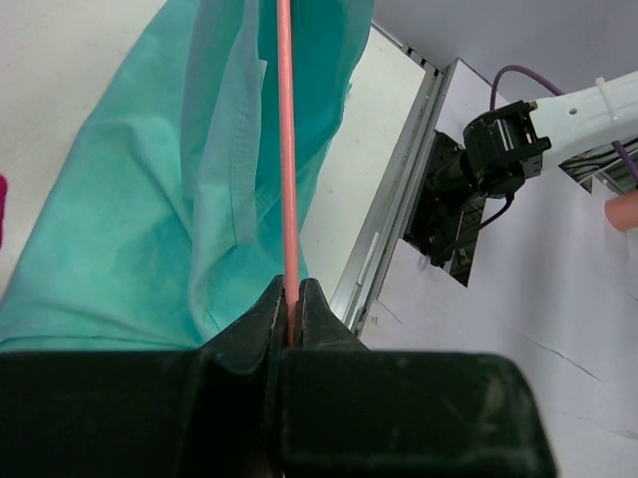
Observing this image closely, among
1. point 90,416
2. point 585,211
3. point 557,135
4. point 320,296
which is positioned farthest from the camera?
point 585,211

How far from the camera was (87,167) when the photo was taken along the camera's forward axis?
330 millimetres

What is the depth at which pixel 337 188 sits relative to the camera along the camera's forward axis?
0.459 metres

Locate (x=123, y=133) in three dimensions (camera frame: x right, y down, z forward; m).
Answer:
(-0.171, -0.099, 0.352)

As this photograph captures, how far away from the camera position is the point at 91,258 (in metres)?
0.312

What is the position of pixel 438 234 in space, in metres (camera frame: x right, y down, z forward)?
(0.163, -0.011, 0.503)

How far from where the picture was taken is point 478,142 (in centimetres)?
43.1

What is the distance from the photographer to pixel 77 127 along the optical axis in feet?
1.141

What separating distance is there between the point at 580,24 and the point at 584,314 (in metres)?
0.436

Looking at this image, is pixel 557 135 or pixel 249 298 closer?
pixel 249 298

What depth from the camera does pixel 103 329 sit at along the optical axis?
0.302 m

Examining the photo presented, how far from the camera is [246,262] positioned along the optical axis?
345 mm

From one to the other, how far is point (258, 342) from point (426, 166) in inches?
19.48

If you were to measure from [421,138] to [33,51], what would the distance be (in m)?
0.464

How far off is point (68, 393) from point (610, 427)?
721 millimetres

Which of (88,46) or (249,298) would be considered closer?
(249,298)

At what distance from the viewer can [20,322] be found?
0.275 m

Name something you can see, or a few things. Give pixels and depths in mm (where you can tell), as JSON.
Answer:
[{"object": "teal t-shirt", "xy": [130, 199], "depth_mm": 339}, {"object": "hanger", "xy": [286, 148]}]
